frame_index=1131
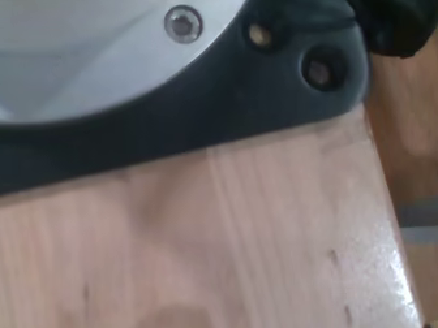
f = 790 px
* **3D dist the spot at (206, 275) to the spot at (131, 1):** 9.0 cm
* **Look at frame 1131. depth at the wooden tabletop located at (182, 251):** 18.8 cm
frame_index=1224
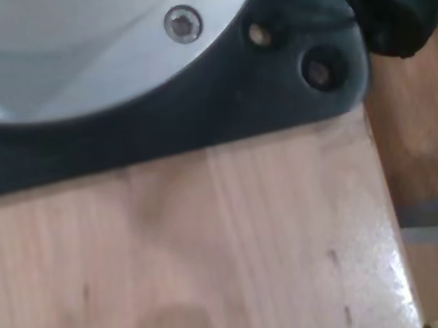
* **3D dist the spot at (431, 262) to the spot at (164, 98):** 90.2 cm
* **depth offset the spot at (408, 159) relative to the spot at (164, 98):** 85.5 cm
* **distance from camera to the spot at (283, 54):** 19.5 cm
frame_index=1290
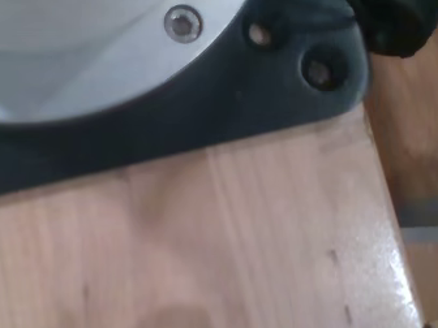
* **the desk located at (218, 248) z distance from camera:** 19.0 cm
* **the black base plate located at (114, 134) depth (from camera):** 16.5 cm
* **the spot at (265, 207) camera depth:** 19.4 cm
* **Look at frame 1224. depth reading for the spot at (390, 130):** 102.0 cm
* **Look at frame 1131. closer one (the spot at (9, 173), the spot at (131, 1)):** the spot at (131, 1)
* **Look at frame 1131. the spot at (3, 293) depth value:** 17.8 cm
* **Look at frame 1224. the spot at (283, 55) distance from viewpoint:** 19.5 cm
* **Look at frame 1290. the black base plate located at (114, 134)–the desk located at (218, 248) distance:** 4.3 cm
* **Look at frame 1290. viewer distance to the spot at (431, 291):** 101.3 cm
